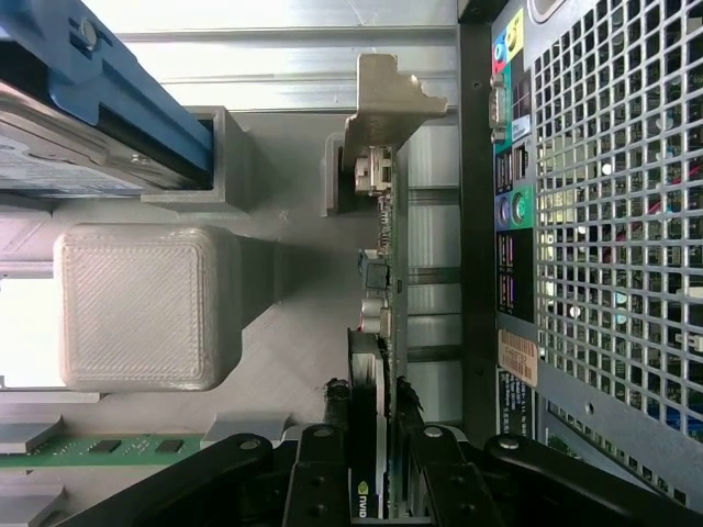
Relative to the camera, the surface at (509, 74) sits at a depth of 18.0 cm.
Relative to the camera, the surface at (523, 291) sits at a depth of 17.3 cm.
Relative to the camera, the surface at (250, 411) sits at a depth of 21.2 cm.
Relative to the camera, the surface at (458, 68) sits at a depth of 20.0 cm.
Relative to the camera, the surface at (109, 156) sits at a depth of 12.1 cm.
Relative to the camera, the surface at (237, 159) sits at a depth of 18.6 cm.
